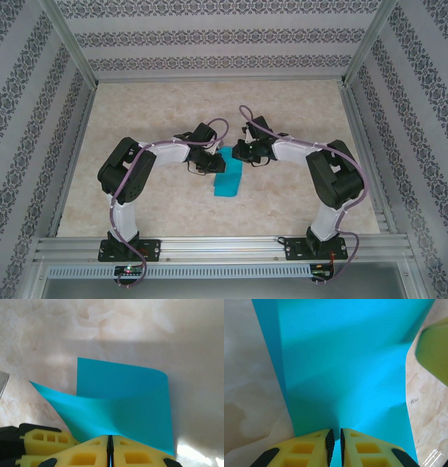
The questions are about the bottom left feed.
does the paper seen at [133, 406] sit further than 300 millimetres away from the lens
No.

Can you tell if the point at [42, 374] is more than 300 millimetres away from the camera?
No.

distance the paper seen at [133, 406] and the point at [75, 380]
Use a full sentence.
The 3D distance between the paper seen at [133, 406] and the point at [75, 380] comes to 66 millimetres.

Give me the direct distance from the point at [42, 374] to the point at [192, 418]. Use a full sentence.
A straight line from the point at [42, 374] to the point at [192, 418] would be 159 millimetres long.

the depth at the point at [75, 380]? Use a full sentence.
The distance from the camera to the point at [75, 380] is 147 millimetres.

